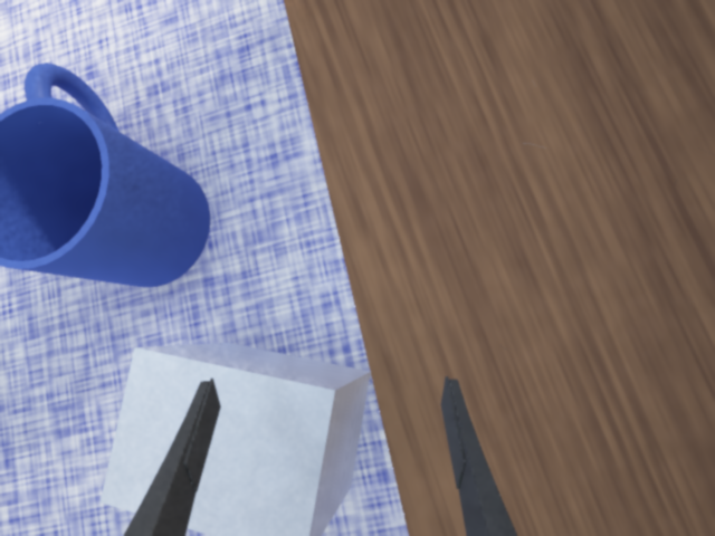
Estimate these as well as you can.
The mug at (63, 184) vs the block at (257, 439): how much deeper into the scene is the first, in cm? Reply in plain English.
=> By about 7.7 cm.
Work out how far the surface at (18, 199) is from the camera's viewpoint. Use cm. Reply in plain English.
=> Roughly 21.0 cm.
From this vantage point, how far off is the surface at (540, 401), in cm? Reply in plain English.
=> Estimated at 20.7 cm.
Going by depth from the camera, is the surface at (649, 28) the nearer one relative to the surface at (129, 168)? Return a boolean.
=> False
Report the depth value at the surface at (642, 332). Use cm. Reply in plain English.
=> Approximately 20.3 cm.
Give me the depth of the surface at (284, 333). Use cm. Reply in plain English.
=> I'd estimate 23.3 cm.
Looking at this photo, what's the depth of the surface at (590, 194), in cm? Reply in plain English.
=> About 21.4 cm from the camera.
